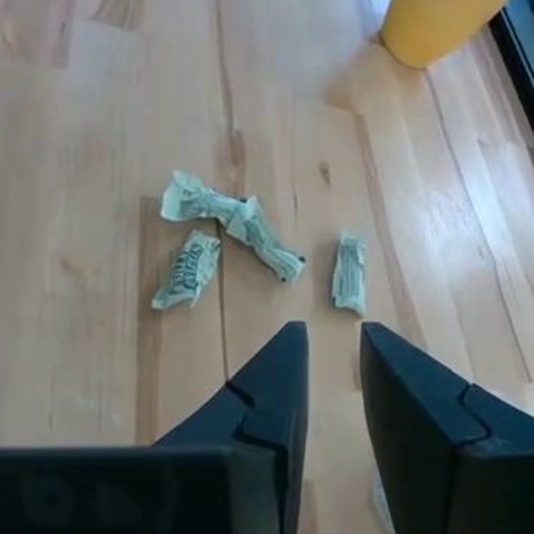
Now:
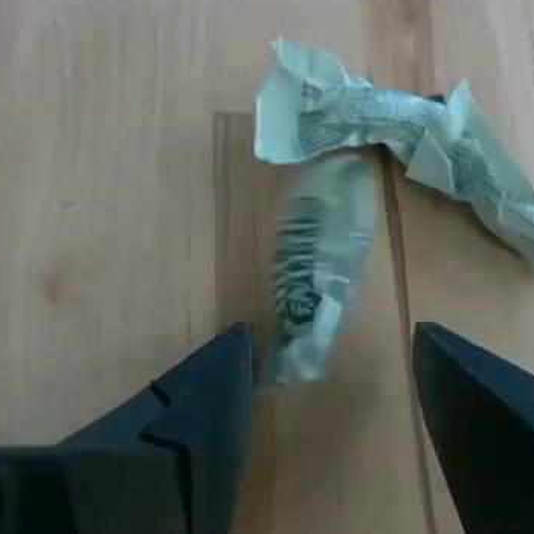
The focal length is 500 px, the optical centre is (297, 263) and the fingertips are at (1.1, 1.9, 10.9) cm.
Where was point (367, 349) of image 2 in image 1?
[205, 301]
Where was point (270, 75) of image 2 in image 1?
[170, 184]
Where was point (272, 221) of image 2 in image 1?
[166, 245]
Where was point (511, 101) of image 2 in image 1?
[278, 206]
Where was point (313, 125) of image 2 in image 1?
[186, 207]
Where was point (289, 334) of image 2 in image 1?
[178, 291]
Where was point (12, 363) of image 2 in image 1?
[47, 296]
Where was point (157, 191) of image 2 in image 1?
[114, 227]
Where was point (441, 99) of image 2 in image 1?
[244, 201]
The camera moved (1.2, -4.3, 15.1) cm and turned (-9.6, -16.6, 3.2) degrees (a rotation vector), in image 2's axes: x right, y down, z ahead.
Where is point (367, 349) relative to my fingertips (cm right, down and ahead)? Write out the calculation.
Match in image 1: (205, 301)
Lens distortion: small
With the camera's turn undone = (205, 301) rotated by (9.6, 16.6, -3.2) degrees = (351, 217)
Shift in y = 217 - 349 = -132 px
Pixels from centre = 217 - 263 = -46 px
Depth = (focal length * move down - pixels from centre * move ahead) / shift = (500 * (-4.3) - (-46) * 15.1) / (-132) = (-2150 - (-694.6)) / (-132) = -1455.4 / (-132) = 11.0 cm
Right of the camera = (x - centre x) * depth / focal length = (367 - 297) * 11.0 / 500 = 1.5 cm
Down from the camera = (y - centre y) * depth / focal length = (349 - 263) * 11.0 / 500 = 1.9 cm
From the fingertips = (right, down, depth) - fingertips = (1.5, 1.9, 11.0) - (1.1, 1.9, 10.9) = (0.4, 0.0, 0.1) cm
Between the fingers? yes
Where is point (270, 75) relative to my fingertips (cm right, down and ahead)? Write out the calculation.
Match in image 1: (170, 184)
Lens distortion: small
With the camera's turn undone = (170, 184) rotated by (9.6, 16.6, -3.2) degrees = (309, 102)
Shift in x = 309 - 270 = 39 px
Pixels from centre = 309 - 297 = 12 px
Depth = (focal length * move right - pixels from centre * move ahead) / shift = (500 * 1.2 - 12 * 15.1) / 39 = (600 - 181.2) / 39 = 418.8 / 39 = 10.7 cm
Right of the camera = (x - centre x) * depth / focal length = (270 - 297) * 10.7 / 500 = -0.6 cm
Down from the camera = (y - centre y) * depth / focal length = (75 - 263) * 10.7 / 500 = -4.0 cm
From the fingertips = (right, down, depth) - fingertips = (-0.6, -4.0, 10.7) - (1.1, 1.9, 10.9) = (-1.7, -5.9, -0.2) cm
Between the fingers? no
